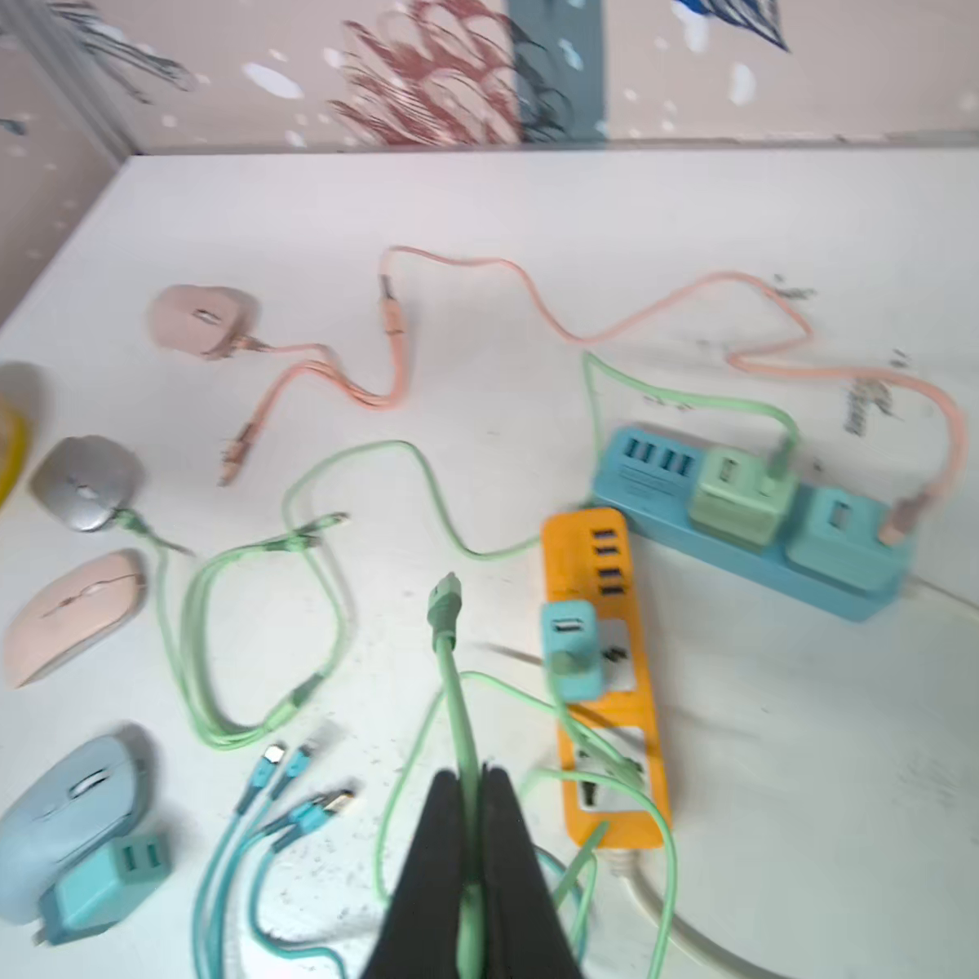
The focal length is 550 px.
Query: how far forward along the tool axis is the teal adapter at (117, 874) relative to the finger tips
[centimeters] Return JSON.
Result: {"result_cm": 10.9}
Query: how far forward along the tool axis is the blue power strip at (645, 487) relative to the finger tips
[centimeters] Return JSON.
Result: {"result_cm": 22.4}
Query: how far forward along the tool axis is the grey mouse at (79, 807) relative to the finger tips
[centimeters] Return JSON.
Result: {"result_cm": 14.5}
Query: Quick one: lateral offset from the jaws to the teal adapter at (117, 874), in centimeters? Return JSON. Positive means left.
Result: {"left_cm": 18.8}
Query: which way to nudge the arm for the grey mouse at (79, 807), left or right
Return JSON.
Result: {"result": "left"}
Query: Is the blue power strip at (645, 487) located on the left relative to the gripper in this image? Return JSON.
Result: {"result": false}
